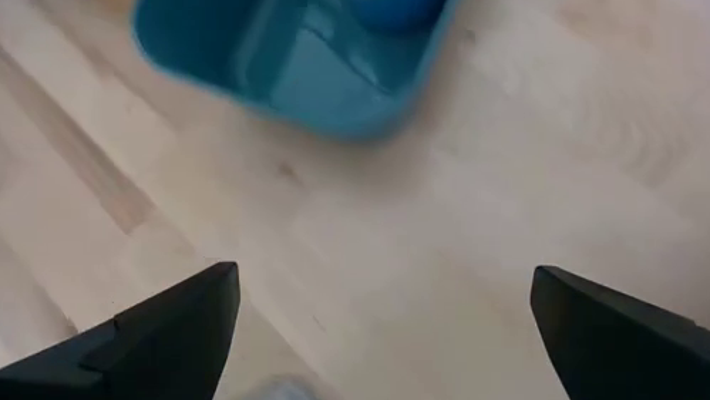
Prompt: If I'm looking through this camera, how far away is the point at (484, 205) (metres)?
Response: 0.249 metres

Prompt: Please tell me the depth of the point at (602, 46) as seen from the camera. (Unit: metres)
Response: 0.248 metres

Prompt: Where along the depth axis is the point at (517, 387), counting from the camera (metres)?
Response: 0.232 metres

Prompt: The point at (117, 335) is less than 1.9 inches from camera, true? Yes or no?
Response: no

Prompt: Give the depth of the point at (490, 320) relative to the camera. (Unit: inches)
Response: 9.4 inches

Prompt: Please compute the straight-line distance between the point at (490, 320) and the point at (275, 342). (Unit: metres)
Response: 0.118 metres

